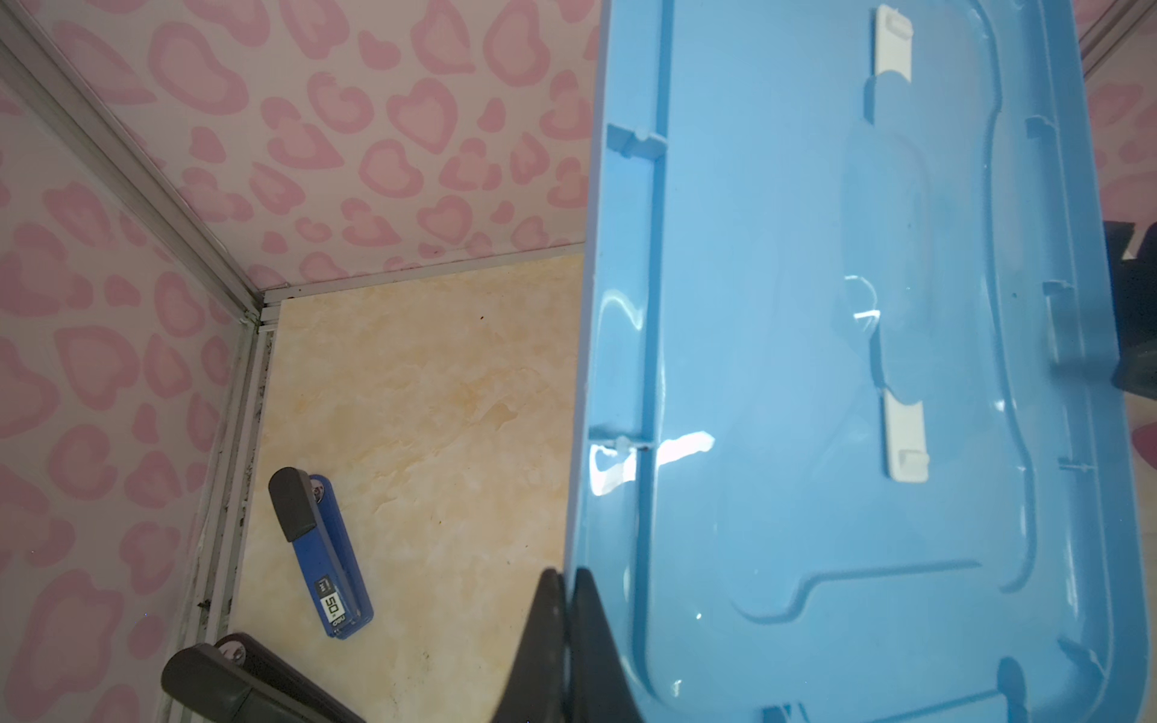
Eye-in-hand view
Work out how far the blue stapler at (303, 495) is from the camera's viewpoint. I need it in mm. roughly 372 millimeters
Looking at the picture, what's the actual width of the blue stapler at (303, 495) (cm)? roughly 4.9 centimeters
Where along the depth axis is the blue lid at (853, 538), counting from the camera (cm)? roughly 13.4 centimeters
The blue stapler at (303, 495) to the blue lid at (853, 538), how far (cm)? roughly 41.6 centimeters
